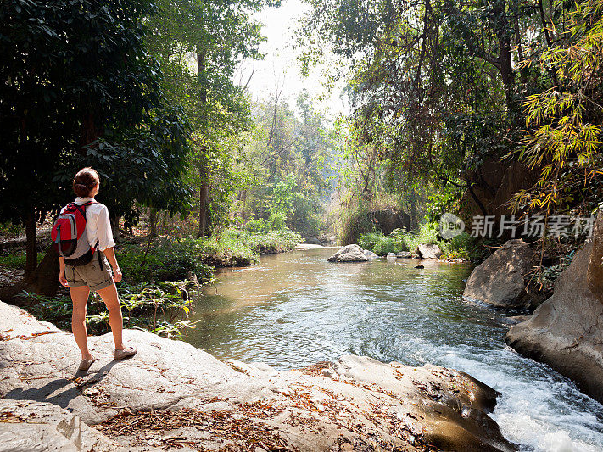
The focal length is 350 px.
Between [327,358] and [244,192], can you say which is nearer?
[327,358]

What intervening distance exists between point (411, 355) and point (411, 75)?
8164 millimetres

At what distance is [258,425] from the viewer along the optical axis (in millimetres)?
2421

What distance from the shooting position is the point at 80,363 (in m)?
2.89

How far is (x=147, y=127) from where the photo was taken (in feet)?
25.7

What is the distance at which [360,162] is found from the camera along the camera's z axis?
504 inches

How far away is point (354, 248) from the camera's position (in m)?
18.9

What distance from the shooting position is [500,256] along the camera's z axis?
9.08 metres

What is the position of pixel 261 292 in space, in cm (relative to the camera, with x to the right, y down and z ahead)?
(-121, 202, 1044)

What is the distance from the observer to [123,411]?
2.45m

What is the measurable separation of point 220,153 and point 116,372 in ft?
42.9

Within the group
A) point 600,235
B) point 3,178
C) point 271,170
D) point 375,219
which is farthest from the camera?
point 271,170

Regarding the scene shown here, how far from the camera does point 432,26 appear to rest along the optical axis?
9.37m

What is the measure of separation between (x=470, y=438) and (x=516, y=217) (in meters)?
9.47

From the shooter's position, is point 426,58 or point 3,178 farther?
point 426,58

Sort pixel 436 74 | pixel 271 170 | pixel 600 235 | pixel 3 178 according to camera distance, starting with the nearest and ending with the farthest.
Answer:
1. pixel 600 235
2. pixel 3 178
3. pixel 436 74
4. pixel 271 170

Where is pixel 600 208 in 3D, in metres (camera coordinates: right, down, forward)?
(3.67, -0.22, 4.43)

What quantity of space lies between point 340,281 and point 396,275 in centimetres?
242

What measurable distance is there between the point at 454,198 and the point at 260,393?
9384 mm

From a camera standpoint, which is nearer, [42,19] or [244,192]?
[42,19]

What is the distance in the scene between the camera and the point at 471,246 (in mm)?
15027

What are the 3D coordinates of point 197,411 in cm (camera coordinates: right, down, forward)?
(-77, 137, 254)

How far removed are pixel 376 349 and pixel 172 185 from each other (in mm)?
4723
